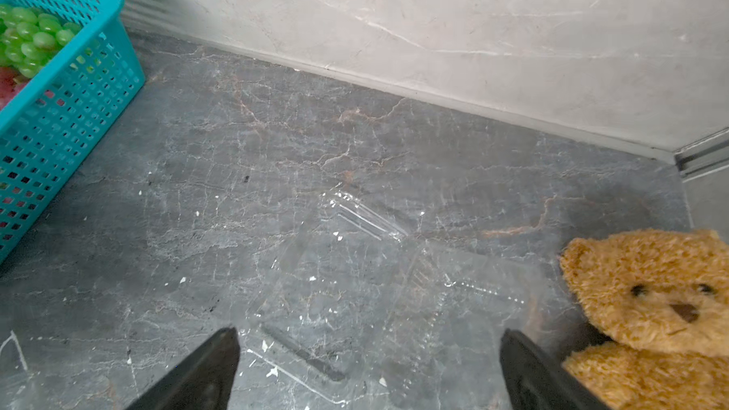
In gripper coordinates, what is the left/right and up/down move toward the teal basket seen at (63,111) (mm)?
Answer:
It's 317 mm to the left and 29 mm up in the gripper's frame.
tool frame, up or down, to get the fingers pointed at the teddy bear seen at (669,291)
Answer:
To aim directly at the teddy bear seen at (669,291), the end effector must shift, in its own frame, down.
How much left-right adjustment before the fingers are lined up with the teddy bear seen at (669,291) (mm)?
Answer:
From here, 271 mm to the right.
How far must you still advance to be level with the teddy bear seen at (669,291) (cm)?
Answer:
Close to 12.3 cm.
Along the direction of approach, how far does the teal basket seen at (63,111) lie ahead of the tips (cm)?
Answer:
About 21.3 cm along the axis.
